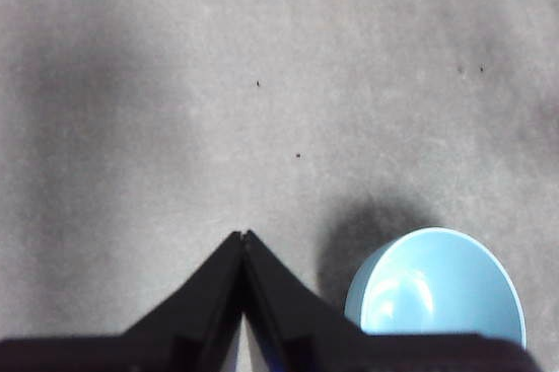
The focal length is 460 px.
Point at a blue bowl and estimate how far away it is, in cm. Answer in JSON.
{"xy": [433, 281], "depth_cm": 33.7}
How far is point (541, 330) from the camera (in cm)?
36.8
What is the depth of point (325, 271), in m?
0.324
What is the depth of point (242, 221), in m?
0.314
